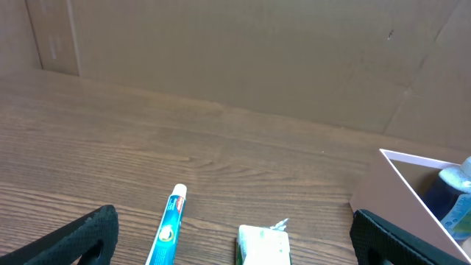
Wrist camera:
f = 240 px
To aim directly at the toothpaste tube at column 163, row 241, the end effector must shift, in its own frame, down.
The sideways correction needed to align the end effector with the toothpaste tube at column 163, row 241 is 75 mm to the left.
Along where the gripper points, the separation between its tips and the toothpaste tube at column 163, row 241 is 101 mm.
